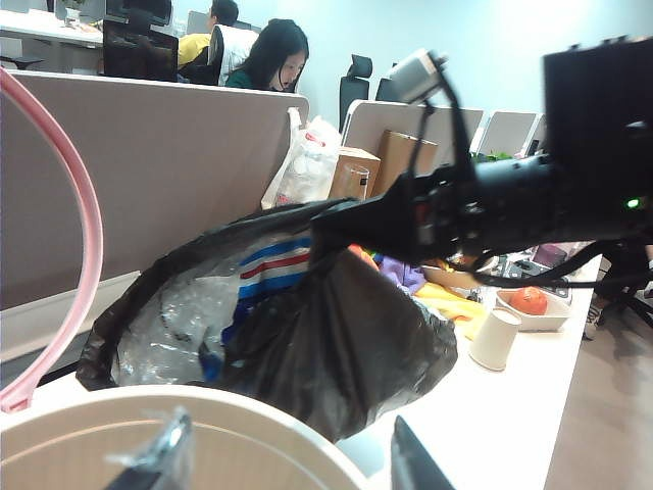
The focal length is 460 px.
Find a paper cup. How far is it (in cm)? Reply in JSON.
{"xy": [495, 340], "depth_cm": 84.6}
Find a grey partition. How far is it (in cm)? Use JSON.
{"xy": [174, 174], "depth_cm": 77.2}
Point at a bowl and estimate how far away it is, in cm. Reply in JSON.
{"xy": [543, 322], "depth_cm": 103.0}
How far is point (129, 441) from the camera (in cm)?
27.0
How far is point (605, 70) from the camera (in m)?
0.23
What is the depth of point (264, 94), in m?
0.87
